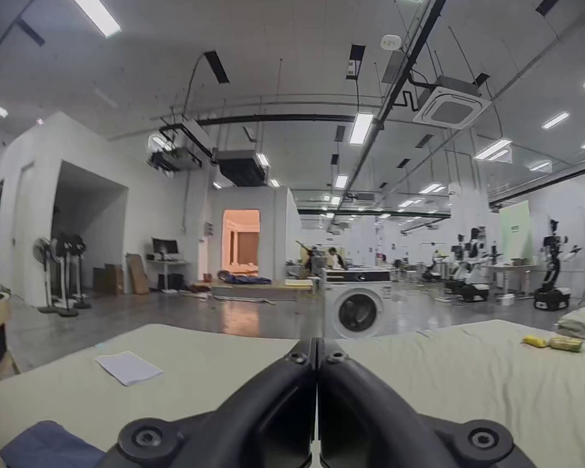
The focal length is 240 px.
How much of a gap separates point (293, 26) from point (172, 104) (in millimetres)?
4305

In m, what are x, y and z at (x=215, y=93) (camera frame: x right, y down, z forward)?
(-2.183, -3.855, 5.735)

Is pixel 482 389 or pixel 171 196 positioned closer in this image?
pixel 482 389

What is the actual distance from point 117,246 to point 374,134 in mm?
6184

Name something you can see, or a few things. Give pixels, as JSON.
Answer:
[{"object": "folded dark blue shirt", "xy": [50, 463]}]

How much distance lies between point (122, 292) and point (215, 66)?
5.540 meters

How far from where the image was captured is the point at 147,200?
526.7 centimetres

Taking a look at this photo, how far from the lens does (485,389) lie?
0.428 metres

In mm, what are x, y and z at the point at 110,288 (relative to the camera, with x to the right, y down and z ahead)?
(-3946, 1147, 4151)

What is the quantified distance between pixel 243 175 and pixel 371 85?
419.0 cm

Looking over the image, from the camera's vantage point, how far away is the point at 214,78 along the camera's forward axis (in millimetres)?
5148

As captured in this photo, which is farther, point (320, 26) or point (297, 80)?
point (297, 80)

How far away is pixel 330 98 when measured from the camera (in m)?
5.814

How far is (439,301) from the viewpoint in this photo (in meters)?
4.406

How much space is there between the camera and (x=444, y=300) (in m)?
4.426

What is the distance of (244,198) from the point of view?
7.222 meters

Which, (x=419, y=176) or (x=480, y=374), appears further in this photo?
(x=419, y=176)

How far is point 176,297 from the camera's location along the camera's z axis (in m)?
4.930
